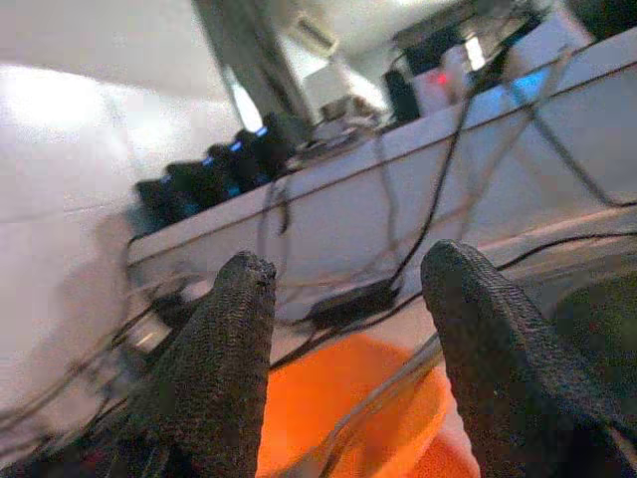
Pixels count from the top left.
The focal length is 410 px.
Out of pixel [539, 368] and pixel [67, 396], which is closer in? Pixel [539, 368]
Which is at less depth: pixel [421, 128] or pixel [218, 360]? Pixel [218, 360]
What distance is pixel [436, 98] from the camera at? 572 millimeters
